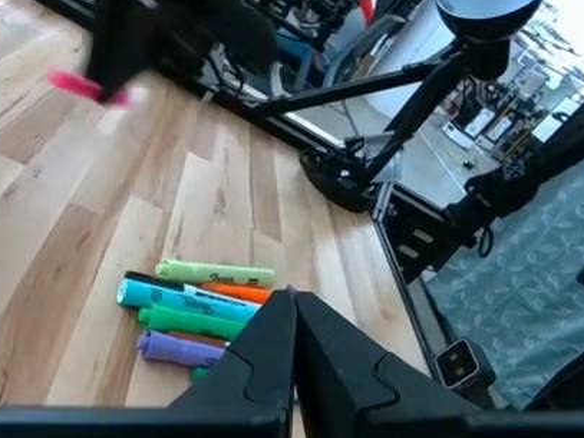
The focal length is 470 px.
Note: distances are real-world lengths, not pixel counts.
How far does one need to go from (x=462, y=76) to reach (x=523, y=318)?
87.70 inches

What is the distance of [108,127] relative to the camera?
50.5cm

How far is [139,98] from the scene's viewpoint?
60.5cm

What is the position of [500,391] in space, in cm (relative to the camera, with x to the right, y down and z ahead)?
(110.3, 91.9, 252.0)

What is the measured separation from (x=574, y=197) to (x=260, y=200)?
2.440m

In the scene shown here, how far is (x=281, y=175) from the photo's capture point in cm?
68.6

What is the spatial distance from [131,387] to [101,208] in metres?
0.173

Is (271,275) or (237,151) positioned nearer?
(271,275)

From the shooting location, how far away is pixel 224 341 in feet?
1.154

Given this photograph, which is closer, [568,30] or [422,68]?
[422,68]

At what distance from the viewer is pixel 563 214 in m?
2.538

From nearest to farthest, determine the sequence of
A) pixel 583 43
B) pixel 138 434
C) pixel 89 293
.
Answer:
pixel 138 434 → pixel 89 293 → pixel 583 43

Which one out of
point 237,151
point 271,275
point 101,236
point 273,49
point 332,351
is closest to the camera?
point 332,351

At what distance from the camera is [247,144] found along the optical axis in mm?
700

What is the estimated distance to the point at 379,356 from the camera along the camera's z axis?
0.074m

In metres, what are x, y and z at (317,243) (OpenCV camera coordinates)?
(0.031, 0.031, 0.590)

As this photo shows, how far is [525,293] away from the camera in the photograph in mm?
2591

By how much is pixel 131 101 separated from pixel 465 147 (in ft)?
15.870

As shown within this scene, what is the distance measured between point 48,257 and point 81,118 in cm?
21.9

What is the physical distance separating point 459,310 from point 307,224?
102.48 inches

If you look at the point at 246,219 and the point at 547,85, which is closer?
the point at 246,219

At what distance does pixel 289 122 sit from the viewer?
0.817m

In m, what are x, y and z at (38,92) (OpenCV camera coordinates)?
(-0.269, -0.134, 0.475)
